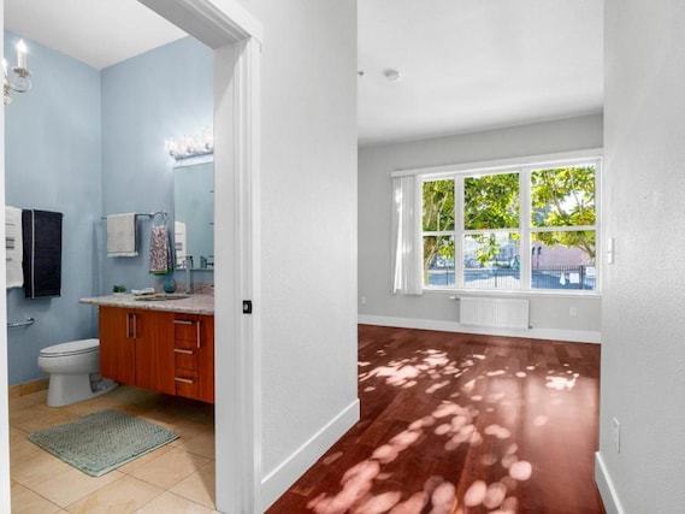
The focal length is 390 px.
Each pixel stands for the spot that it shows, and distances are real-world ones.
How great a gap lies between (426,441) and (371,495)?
25.6 inches

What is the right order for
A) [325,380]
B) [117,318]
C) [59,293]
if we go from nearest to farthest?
[325,380] → [117,318] → [59,293]

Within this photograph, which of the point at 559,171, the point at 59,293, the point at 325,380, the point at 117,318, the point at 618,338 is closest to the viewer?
the point at 618,338

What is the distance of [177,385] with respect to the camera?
94.4 inches

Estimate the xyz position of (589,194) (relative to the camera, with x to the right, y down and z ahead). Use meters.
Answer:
(3.14, -0.80, 4.97)

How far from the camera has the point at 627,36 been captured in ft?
4.71

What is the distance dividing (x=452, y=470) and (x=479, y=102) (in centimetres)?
393

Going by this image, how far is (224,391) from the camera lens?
5.35 ft

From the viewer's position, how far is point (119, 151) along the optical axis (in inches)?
139

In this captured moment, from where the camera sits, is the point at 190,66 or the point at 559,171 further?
the point at 559,171

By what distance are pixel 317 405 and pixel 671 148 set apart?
1.84 metres

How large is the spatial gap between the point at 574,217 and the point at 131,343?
5.16 meters

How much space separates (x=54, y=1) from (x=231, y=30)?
2.14m

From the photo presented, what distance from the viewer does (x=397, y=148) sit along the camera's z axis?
6014 mm

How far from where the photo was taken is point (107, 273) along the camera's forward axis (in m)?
3.58

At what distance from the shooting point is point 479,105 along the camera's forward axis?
4553mm

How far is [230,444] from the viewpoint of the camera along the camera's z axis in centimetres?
162

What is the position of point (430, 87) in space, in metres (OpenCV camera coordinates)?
(0.92, -1.77, 4.05)

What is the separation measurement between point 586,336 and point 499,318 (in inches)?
40.7

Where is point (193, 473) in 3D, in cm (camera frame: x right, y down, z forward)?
(-76, 111, 197)

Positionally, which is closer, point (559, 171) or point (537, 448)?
point (537, 448)

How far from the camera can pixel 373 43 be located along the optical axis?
324 centimetres

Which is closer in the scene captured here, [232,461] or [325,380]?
[232,461]
